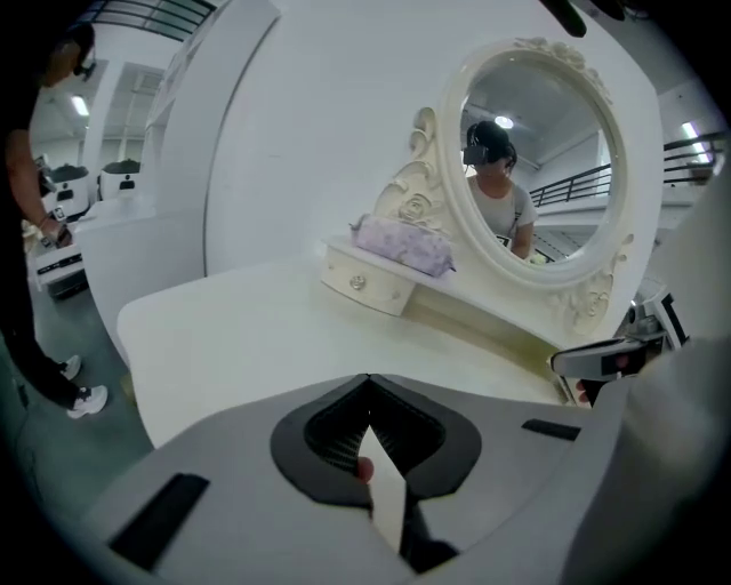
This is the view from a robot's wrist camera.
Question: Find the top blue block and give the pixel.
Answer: The camera can't see the top blue block from here.

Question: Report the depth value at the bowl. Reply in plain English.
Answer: I can't spot any bowl.

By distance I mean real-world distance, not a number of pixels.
Question: Point (506, 395) is how far from point (516, 303)? Reply in plain English.
Answer: About 8.7 inches, straight-line.

Question: Give a pixel on a shut drawer, and its distance along the optical axis in inches.
Answer: (367, 285), 11.3 inches

Question: Quick check: how far is point (513, 267) from point (331, 354)? Reply in plain English.
Answer: I get 14.7 inches.

